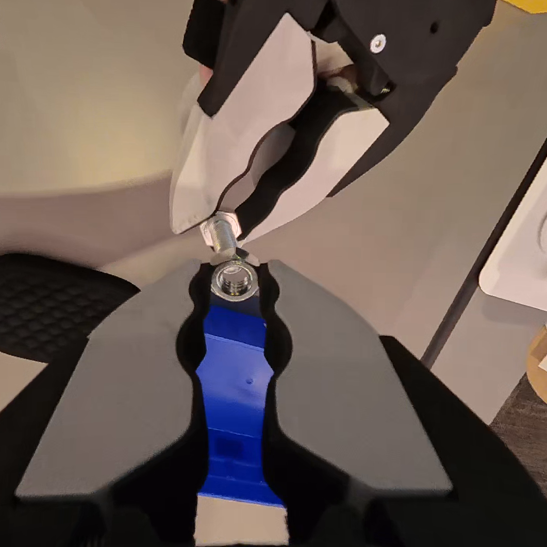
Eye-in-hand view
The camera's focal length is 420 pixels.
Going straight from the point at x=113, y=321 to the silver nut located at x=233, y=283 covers 5.0 centimeters.
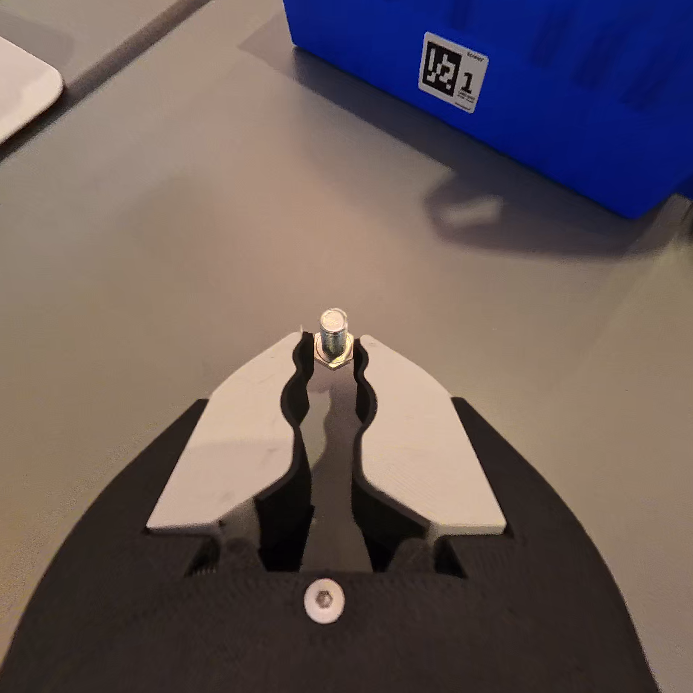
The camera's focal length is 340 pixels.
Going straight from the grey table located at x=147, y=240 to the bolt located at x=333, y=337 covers 15.9 centimeters.
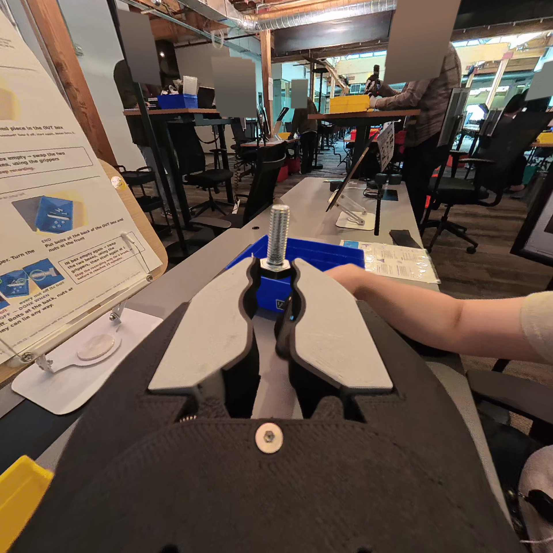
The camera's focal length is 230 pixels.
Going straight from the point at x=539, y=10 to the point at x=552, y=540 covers 703.4 centimeters.
